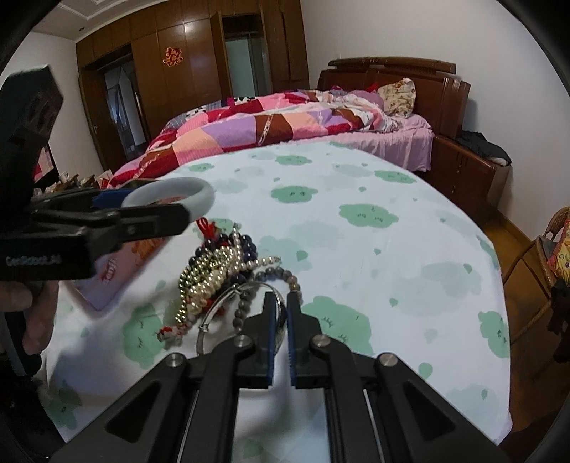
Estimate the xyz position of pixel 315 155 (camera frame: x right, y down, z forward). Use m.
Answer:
(0.070, -0.167, 0.386)

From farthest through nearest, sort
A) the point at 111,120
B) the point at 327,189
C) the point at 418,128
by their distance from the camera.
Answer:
1. the point at 111,120
2. the point at 418,128
3. the point at 327,189

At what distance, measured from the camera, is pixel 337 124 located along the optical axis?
3.388 ft

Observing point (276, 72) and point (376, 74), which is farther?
point (276, 72)

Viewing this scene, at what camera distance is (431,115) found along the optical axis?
3.568 ft

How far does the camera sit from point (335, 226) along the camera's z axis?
0.234m

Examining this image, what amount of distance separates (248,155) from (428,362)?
0.447 metres

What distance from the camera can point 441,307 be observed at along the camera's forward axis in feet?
0.436

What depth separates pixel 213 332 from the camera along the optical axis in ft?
0.507

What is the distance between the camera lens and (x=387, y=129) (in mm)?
1060

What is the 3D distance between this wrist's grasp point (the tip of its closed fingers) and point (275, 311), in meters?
0.028

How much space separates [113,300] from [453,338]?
0.315m

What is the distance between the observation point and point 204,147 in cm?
85.5

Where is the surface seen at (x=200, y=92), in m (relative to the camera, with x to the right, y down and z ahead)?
(-1.136, -2.192, 2.483)

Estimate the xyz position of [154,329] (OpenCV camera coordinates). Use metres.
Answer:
(-0.107, 0.075, 0.157)

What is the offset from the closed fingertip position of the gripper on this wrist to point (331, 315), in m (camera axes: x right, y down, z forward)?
(0.039, 0.018, 0.025)

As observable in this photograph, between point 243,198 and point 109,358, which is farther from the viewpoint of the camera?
point 243,198

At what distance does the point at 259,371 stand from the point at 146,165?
3.373 feet

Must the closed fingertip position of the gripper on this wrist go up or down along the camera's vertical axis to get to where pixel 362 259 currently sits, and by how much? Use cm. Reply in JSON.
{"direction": "up", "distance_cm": 2.1}

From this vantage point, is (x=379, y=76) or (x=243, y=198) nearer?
(x=243, y=198)

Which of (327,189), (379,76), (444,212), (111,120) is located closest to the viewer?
(444,212)

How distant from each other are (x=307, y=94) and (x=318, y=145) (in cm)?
127.7

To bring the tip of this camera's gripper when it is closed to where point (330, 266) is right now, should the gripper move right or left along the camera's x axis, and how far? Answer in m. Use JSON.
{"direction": "right", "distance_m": 0.046}

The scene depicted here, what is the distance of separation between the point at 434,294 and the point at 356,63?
2598 millimetres

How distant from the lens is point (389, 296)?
0.513 feet

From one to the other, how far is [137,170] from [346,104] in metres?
1.318

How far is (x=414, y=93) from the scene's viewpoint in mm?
1113
